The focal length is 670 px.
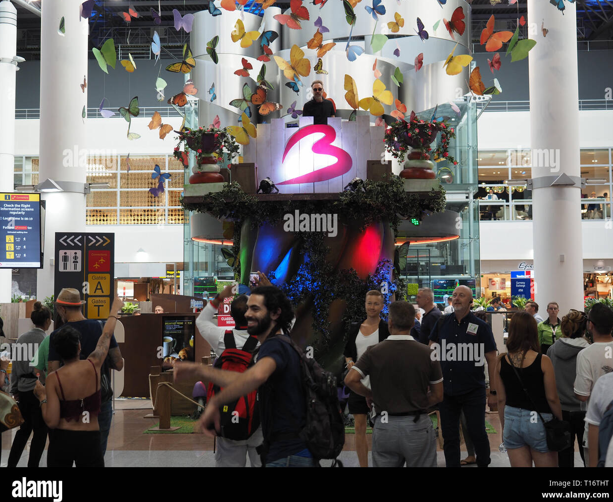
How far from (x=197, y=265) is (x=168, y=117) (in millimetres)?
10333

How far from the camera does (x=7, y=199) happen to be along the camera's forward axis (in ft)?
32.5

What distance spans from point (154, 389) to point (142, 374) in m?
1.57

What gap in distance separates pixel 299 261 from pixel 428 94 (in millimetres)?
9632

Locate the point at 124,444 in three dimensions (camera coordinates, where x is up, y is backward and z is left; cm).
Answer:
(-207, -721, 195)

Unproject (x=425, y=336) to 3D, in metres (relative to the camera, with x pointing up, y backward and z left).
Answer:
(-0.81, -6.33, -1.13)

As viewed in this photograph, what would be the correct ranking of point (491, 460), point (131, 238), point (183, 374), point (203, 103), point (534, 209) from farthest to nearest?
1. point (131, 238)
2. point (203, 103)
3. point (534, 209)
4. point (491, 460)
5. point (183, 374)

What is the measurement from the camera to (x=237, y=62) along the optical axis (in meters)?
17.0

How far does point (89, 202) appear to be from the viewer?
2673 centimetres

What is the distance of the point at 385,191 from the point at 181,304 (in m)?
7.59

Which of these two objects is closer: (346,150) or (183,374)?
(183,374)

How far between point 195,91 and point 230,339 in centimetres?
413

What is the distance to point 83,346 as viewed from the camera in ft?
15.9

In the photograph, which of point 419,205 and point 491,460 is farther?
point 419,205

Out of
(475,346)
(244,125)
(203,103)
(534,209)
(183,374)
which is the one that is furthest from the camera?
(203,103)

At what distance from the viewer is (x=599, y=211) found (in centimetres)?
2483

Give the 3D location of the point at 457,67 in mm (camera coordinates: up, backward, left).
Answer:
(1838, -6711, -1511)

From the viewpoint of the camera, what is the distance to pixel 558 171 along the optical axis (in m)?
12.7

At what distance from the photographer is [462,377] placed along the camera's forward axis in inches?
200

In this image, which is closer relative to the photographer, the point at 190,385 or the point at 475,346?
the point at 475,346

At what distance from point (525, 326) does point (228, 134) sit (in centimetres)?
613

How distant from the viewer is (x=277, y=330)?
3.10 m

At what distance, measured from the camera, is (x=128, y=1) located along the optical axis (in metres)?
25.6
